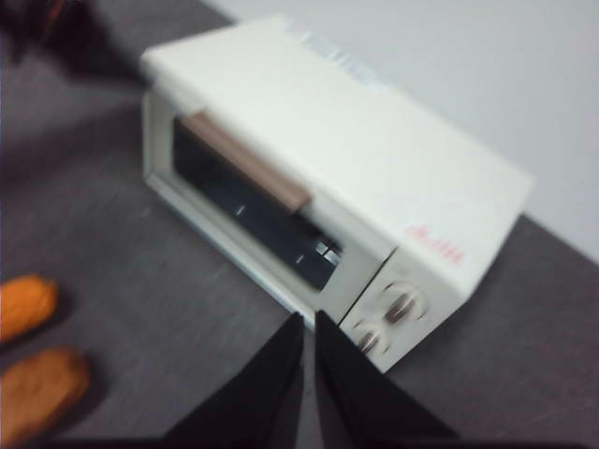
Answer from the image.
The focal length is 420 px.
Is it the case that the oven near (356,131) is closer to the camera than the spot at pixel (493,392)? yep
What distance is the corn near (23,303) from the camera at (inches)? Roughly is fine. 15 in
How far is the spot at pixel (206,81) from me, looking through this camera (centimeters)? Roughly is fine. 40 cm
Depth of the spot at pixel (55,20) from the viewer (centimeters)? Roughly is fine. 37 cm
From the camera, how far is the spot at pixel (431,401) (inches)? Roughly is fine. 19 in
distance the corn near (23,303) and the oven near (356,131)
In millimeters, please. 342 mm
